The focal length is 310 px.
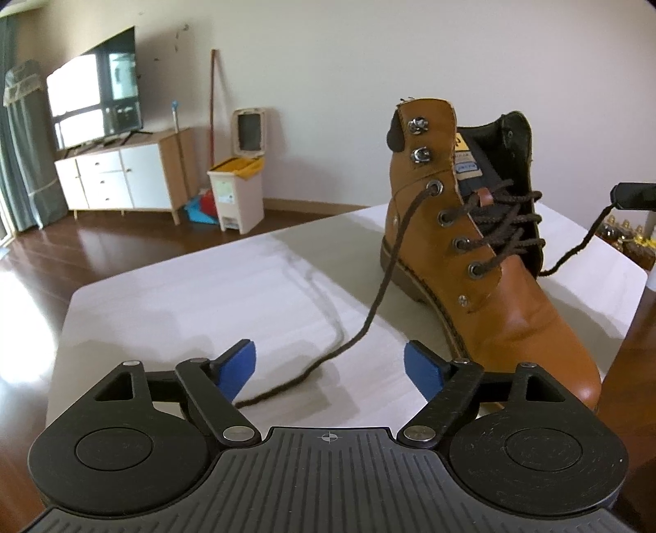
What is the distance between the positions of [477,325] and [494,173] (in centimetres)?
12.8

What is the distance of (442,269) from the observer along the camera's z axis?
0.681 feet

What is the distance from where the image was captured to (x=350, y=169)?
67.59 inches

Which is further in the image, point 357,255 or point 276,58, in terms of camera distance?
point 276,58

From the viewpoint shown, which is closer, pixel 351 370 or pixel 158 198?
pixel 351 370

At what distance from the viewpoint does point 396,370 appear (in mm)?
230

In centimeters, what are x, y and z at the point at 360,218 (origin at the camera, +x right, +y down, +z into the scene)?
(4.6, -7.5, 43.2)

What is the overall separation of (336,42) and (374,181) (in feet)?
2.729

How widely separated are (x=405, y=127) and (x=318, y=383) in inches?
7.55

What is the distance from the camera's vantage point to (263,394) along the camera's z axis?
0.697 ft

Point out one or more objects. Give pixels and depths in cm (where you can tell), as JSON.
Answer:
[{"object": "slack lace", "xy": [374, 308]}, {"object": "boot", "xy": [488, 283], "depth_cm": 18.2}]

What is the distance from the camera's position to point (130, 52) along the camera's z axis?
124.6 centimetres

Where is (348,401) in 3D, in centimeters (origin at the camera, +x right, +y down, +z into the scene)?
(1.5, 9.4, 21.0)

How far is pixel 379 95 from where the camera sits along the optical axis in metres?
1.425

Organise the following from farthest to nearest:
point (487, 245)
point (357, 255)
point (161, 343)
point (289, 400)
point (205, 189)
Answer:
1. point (205, 189)
2. point (357, 255)
3. point (161, 343)
4. point (289, 400)
5. point (487, 245)

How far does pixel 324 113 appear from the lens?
154.7cm

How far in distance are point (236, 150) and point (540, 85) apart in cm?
181.7

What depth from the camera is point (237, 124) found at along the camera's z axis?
164.6 cm
